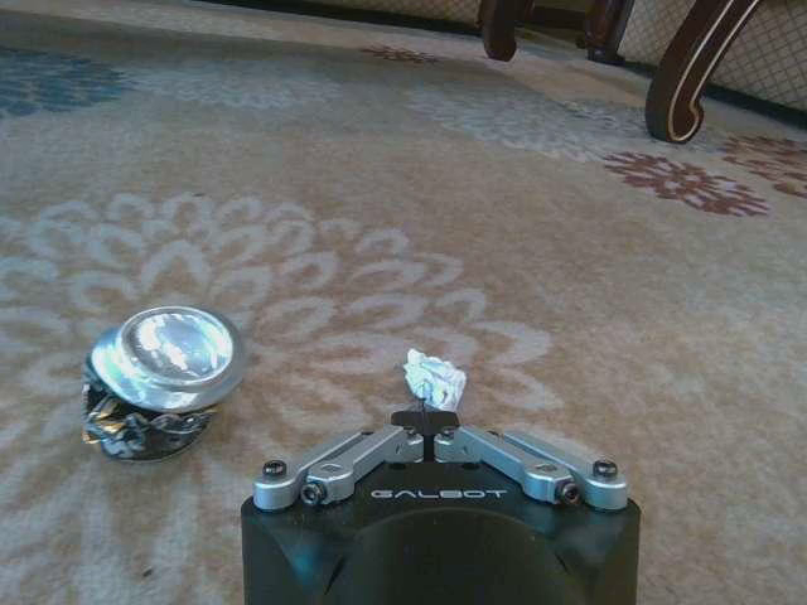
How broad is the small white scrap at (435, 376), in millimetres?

35 mm

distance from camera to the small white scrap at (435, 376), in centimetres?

27 cm

